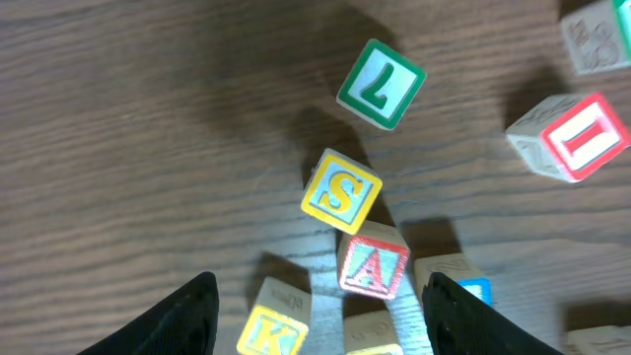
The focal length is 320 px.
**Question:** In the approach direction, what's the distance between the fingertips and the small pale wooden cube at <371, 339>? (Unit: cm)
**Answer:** 4.4 centimeters

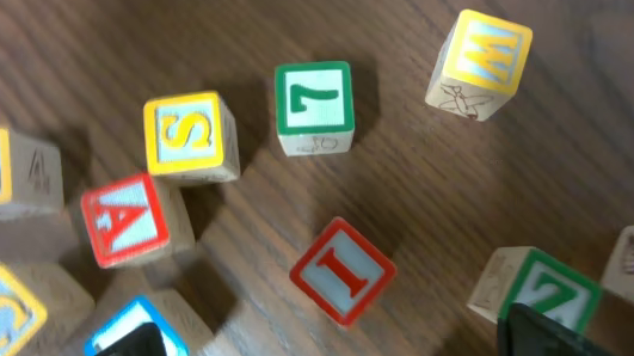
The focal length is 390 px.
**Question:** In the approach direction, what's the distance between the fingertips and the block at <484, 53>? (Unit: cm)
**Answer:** 9.3 centimeters

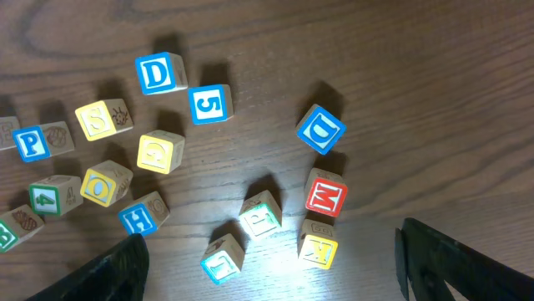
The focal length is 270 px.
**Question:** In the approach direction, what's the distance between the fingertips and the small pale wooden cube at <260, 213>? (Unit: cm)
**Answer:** 12.6 centimeters

